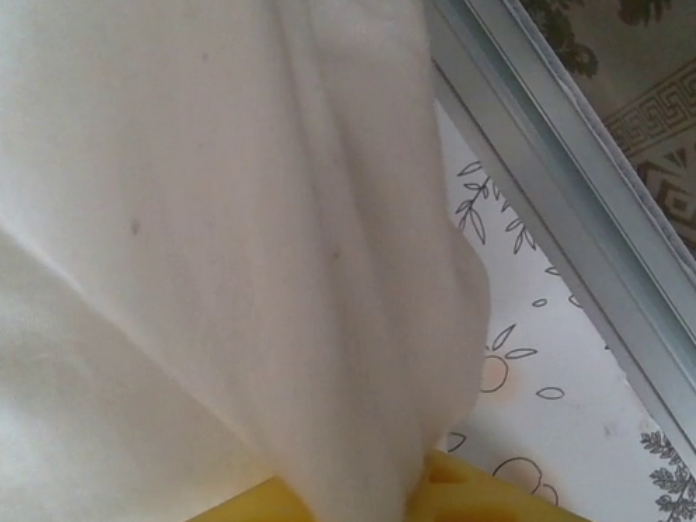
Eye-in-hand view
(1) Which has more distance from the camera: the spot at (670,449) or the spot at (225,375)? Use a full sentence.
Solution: Given the spot at (225,375) and the spot at (670,449), the farther one from the lens is the spot at (670,449).
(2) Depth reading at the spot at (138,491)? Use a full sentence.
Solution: The camera depth at the spot at (138,491) is 0.112 m.
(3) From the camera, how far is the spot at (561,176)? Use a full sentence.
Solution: Relative to the camera, the spot at (561,176) sits at a depth of 0.141 m.
